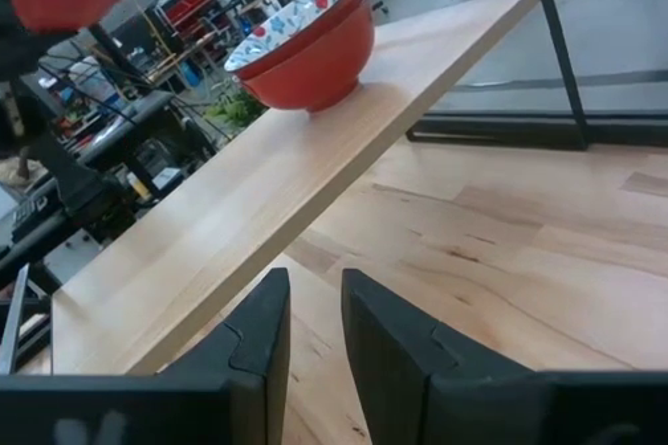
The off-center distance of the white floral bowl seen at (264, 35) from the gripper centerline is 1.9 cm to the left.
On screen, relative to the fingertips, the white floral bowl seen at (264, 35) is higher.
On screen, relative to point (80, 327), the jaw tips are higher.
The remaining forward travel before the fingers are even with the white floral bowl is 30.2 cm.
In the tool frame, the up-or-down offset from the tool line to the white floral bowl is 6.6 cm up.
